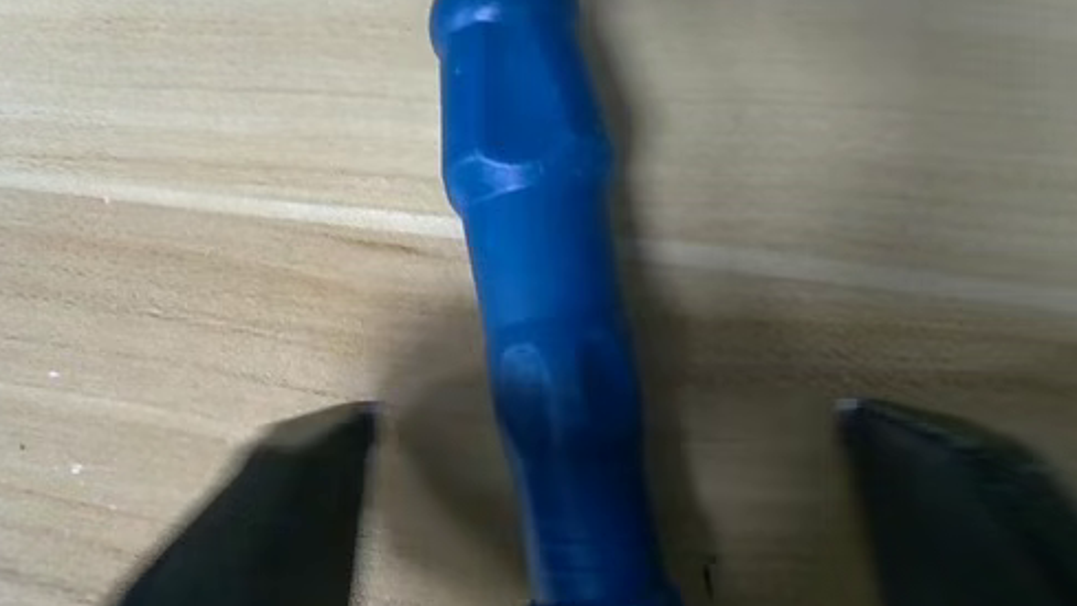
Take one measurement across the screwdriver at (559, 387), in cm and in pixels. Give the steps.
True size ~ 1.8 cm
Edge pixels: (491, 400), (638, 373)
Size in pixels = sqrt((638 - 491)**2 + (400 - 373)**2) = 149 px
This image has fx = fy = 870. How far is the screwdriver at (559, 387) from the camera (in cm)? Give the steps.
Distance from the camera = focal length * true size / size in pixels = 870 * 1.8 / 149 = 10.5 cm
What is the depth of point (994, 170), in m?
0.115
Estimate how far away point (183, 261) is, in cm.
12.8
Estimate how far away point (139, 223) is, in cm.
13.0
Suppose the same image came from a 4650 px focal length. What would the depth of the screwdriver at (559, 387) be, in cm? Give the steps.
Distance from the camera = focal length * true size / size in pixels = 4650 * 1.8 / 149 = 56.2 cm
